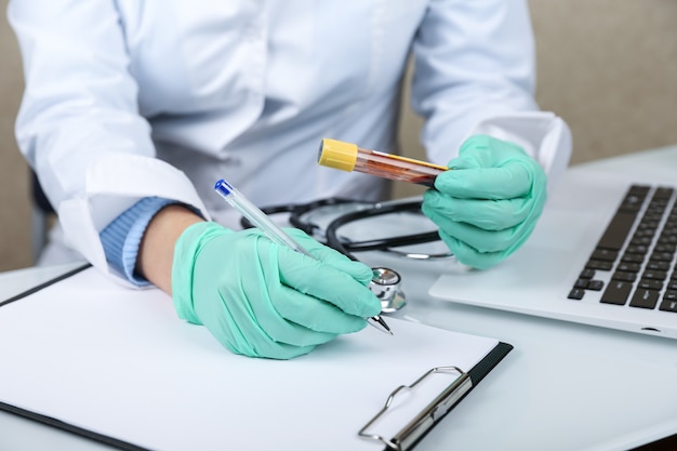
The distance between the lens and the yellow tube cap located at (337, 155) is 813 millimetres.
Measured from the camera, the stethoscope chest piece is 837 millimetres away.
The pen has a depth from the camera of 775 millimetres.
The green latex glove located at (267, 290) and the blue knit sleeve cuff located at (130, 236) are 197 millimetres apart.
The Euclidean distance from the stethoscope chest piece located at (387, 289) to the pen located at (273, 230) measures 105 millimetres.
